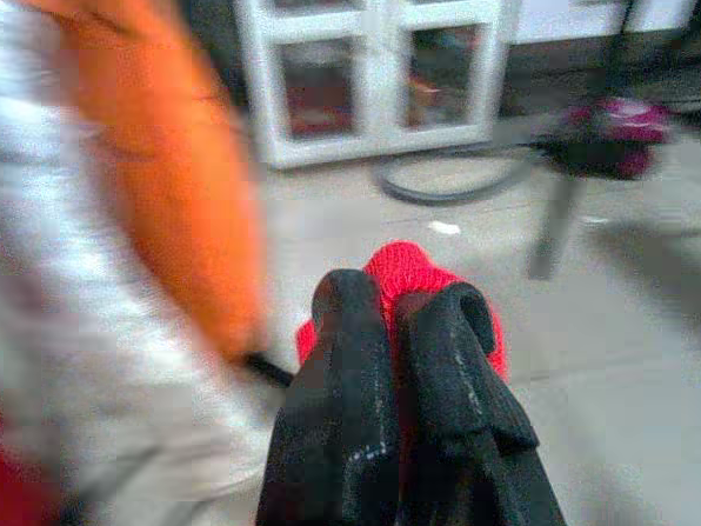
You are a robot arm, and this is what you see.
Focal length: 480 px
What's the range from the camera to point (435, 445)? 0.059 m
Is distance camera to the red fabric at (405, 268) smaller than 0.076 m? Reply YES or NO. NO
